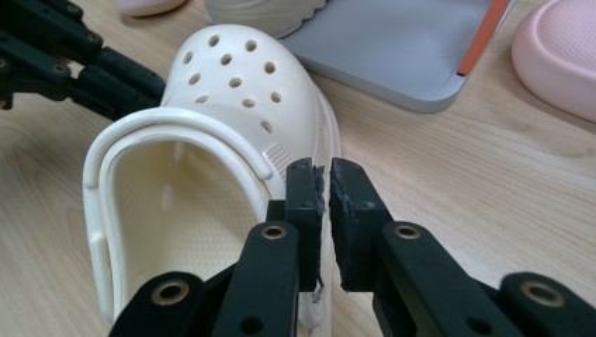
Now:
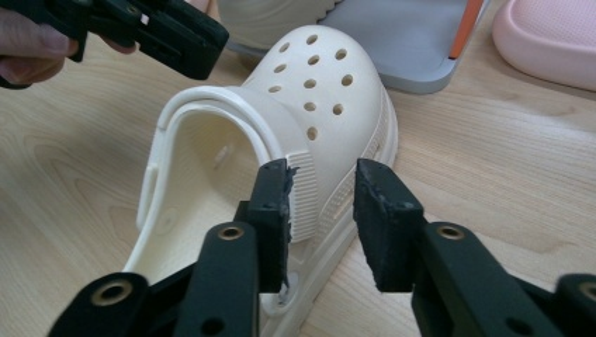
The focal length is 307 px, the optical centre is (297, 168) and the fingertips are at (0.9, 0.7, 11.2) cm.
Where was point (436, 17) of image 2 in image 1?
[450, 20]
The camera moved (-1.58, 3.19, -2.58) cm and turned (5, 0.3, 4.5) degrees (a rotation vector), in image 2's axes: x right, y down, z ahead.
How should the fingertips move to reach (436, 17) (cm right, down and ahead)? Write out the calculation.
Same point in image 1: (450, 20)
Lens distortion: small
Without the rotation = (450, 20) rotated by (-5, -0.3, -4.5) degrees = (432, 41)
Disparity in y = 41 - 17 = 24 px
Pixels from centre = 41 - 168 = -127 px
Depth = (focal length * move down - pixels from centre * move ahead) / disparity = (307 * 3.19 - (-127) * (-2.58)) / 24 = (979.33 - 327.66) / 24 = 651.67 / 24 = 27.2 cm
Right of the camera ~ 12.4 cm
Down from the camera ~ -13.5 cm
Offset = (right, down, depth) - fingertips = (12.4, -13.5, 27.2) - (0.9, 0.7, 11.2) = (11.5, -14.2, 16.0) cm
If I closed now, would that point be between the fingertips? no
